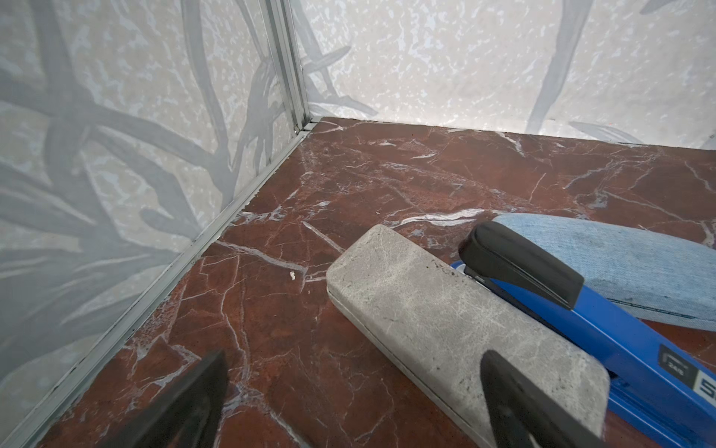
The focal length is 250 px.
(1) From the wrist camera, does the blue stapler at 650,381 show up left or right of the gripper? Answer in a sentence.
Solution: Horizontally, the blue stapler at 650,381 is offset from the gripper to the right.
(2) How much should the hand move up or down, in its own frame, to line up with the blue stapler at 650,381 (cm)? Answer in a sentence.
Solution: The up/down offset of the blue stapler at 650,381 from the tool axis, in the tool frame, is 3.4 cm down.
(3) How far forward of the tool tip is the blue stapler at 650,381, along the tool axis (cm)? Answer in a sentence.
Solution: The approach-axis offset between the TCP and the blue stapler at 650,381 is 1.5 cm.
